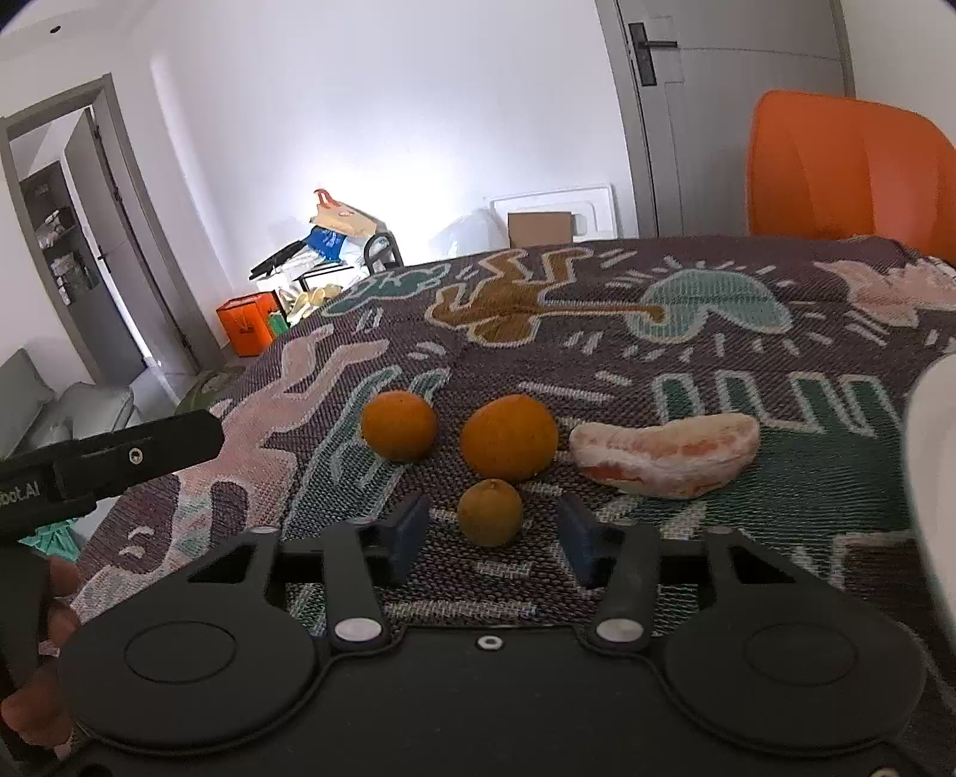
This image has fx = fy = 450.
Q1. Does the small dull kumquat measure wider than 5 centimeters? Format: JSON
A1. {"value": false}

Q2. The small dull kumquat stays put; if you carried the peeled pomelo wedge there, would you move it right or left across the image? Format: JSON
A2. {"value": "left"}

